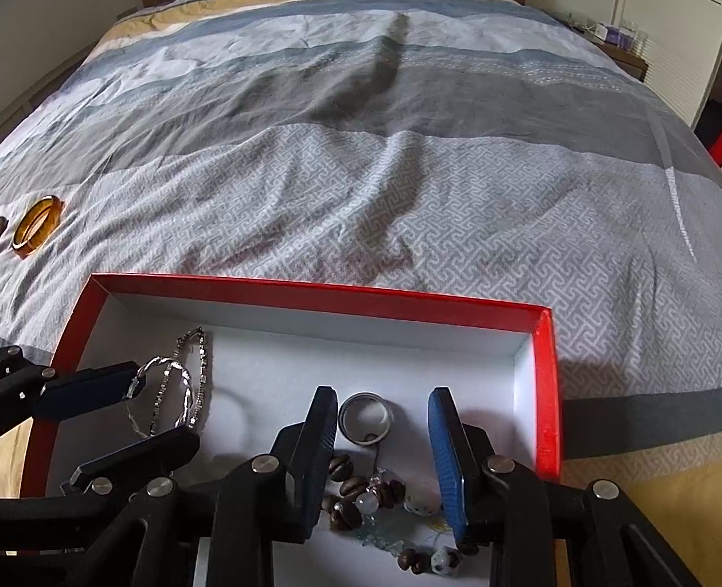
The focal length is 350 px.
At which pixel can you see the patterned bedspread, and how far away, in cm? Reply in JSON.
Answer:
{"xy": [432, 174], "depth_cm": 19.7}

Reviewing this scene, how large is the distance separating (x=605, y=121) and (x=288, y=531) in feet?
1.167

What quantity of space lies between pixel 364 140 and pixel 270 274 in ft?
0.381

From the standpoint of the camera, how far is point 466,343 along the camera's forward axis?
0.126 meters

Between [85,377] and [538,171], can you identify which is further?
[538,171]

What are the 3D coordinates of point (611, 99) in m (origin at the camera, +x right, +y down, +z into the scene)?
(0.258, -0.209, 0.262)

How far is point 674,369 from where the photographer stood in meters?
0.112

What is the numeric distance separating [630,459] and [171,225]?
265mm

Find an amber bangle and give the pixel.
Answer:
(38, 226)

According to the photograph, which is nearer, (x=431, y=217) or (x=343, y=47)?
(x=431, y=217)

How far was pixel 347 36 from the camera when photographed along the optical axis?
1.327 feet

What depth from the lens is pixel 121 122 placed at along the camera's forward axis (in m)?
0.339

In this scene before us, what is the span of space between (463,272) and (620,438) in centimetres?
10.0

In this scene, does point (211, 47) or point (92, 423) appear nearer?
point (92, 423)

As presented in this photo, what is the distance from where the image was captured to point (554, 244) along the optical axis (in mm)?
156

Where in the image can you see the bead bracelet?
(358, 490)

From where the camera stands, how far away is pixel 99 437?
12.8 cm

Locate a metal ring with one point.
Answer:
(366,418)

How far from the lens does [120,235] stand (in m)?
0.202

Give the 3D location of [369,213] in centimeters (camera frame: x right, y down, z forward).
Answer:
(0.4, -4.0, 17.5)

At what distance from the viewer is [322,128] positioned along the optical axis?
223 mm
